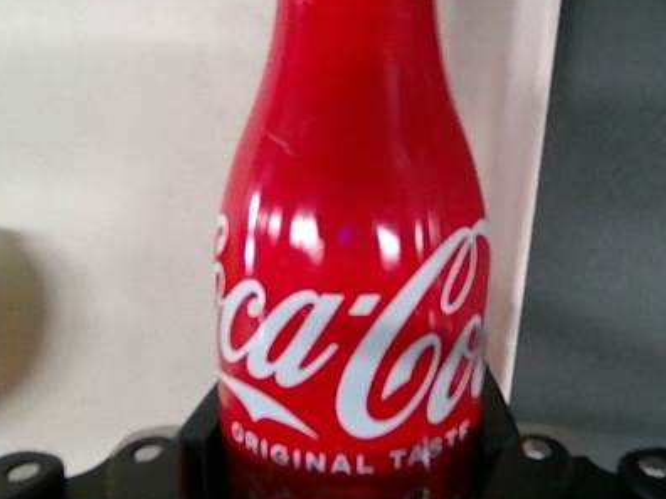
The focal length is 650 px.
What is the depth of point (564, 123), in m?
0.175
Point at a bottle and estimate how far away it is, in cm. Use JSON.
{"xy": [352, 242], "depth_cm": 9.1}
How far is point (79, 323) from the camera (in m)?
0.186
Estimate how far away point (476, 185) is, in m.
0.106
